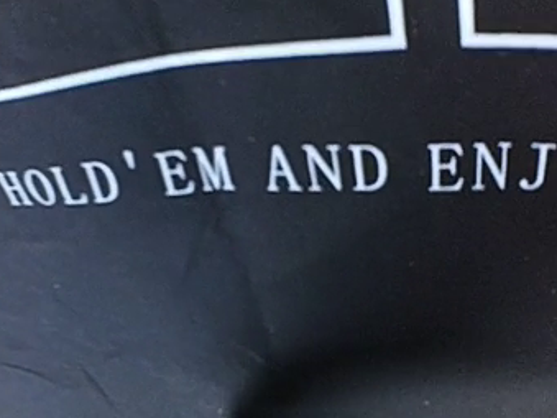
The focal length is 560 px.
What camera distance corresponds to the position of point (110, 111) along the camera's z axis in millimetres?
71

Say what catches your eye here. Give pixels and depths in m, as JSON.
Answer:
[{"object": "mat", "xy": [191, 269], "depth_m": 0.088}]

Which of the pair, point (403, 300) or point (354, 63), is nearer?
point (354, 63)

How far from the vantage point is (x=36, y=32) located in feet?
0.211

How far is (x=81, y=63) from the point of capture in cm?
6.7

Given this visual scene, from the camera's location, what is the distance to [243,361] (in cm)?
10.0

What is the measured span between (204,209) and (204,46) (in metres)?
0.025

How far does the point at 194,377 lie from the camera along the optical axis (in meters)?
0.106

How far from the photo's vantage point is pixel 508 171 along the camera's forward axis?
0.066m

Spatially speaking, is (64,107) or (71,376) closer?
(64,107)

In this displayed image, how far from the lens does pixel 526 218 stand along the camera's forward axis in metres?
0.070

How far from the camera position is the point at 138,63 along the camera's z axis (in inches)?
2.59

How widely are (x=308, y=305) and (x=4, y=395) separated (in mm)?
96

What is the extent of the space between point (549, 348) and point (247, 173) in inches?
2.30

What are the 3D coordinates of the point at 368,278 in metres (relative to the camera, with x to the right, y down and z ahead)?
(0.013, 0.010, 0.082)

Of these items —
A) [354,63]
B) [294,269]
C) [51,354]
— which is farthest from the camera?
[51,354]

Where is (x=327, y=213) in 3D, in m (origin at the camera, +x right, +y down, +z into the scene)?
(0.007, 0.001, 0.075)

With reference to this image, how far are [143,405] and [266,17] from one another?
0.092 meters
